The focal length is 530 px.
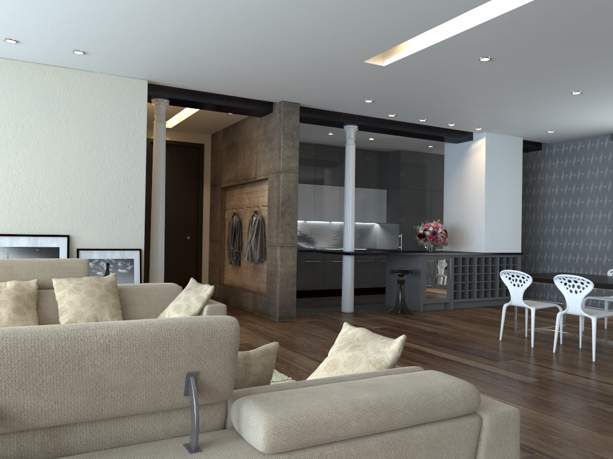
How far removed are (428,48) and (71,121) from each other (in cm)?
391

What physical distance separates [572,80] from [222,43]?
3943mm

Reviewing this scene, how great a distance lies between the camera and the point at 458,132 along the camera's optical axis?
30.0 ft

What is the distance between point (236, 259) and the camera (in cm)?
863

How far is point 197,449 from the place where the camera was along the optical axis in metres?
1.45

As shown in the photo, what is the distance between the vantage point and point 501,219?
9244 millimetres

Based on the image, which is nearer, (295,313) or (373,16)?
(373,16)

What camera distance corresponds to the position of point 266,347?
1783 millimetres

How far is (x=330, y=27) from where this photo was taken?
181 inches

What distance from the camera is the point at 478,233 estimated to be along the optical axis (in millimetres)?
9140

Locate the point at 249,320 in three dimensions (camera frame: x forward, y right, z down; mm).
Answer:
(7243, -780, 1246)

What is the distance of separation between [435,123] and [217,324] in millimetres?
7554

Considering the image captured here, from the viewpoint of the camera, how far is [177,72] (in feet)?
19.6

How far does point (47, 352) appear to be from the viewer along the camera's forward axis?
4.24 ft

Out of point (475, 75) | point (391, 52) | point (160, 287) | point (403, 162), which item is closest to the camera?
point (160, 287)

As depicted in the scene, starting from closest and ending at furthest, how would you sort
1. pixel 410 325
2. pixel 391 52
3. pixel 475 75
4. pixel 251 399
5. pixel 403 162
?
1. pixel 251 399
2. pixel 391 52
3. pixel 475 75
4. pixel 410 325
5. pixel 403 162

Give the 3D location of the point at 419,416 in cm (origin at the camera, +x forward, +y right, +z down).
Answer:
(165, 35, 58)

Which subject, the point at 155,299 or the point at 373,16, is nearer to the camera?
the point at 373,16

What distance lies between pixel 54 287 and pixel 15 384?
11.1ft

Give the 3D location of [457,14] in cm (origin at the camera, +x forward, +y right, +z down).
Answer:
(430, 122, -174)

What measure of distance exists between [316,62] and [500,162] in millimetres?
4935

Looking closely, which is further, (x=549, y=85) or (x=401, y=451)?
(x=549, y=85)

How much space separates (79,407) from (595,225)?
31.6ft
